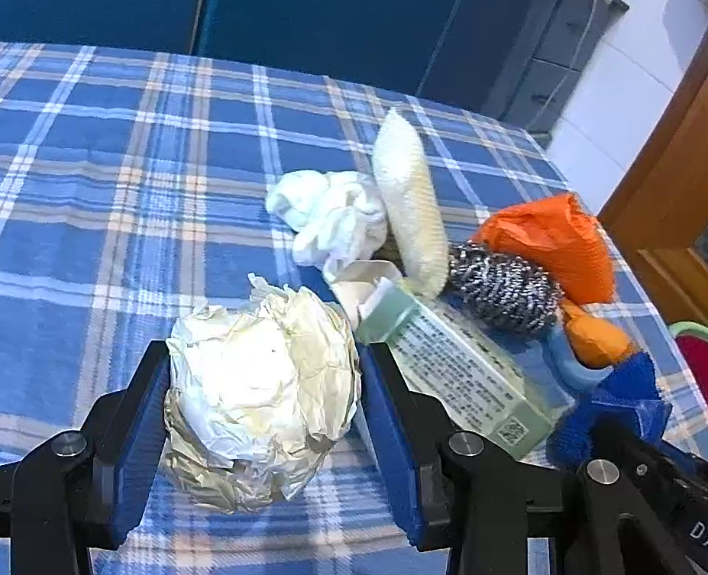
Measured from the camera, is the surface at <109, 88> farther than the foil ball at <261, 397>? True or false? True
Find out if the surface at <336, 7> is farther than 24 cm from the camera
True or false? True
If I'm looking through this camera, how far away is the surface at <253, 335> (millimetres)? 109 mm
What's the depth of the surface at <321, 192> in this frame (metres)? 0.223 m
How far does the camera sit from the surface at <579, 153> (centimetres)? 136.1 cm
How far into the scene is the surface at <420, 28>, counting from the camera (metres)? 0.717 m
